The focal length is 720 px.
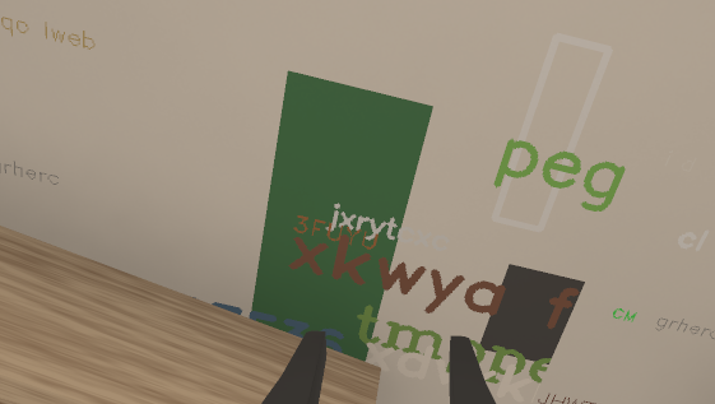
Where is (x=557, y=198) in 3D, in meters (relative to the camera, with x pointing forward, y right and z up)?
(0.174, 0.049, 0.001)

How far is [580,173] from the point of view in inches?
6.71

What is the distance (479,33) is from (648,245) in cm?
6.9

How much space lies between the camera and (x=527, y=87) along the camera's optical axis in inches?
6.37

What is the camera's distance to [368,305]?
19.8 centimetres

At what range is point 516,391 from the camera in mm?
206

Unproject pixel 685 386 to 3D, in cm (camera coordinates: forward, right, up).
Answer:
(19.7, 9.2, -5.2)

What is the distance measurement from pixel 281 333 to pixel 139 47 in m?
0.09

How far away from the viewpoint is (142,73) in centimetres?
17.3

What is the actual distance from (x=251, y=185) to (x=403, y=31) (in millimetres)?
55

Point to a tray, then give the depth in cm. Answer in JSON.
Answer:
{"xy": [63, 366], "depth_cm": 17.1}

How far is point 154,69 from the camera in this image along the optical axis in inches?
6.79

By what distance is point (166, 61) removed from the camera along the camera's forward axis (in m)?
0.17

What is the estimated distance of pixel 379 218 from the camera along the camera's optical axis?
0.18 m
